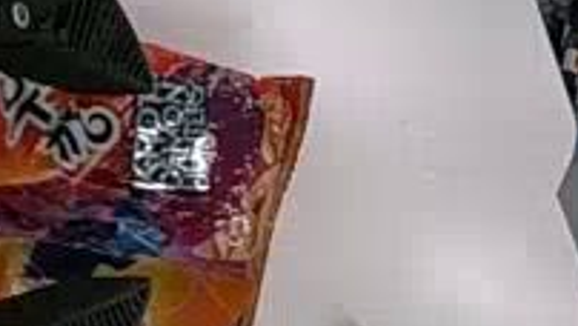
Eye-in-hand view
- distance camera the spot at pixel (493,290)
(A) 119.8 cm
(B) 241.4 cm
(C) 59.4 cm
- (C) 59.4 cm
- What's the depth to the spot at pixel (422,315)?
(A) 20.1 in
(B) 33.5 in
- (A) 20.1 in
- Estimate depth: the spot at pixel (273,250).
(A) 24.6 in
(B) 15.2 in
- (B) 15.2 in
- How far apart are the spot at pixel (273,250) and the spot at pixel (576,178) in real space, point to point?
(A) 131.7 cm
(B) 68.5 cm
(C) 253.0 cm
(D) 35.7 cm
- (C) 253.0 cm
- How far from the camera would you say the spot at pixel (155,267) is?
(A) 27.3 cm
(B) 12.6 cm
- (A) 27.3 cm
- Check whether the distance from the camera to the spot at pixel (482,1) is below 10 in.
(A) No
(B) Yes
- (A) No
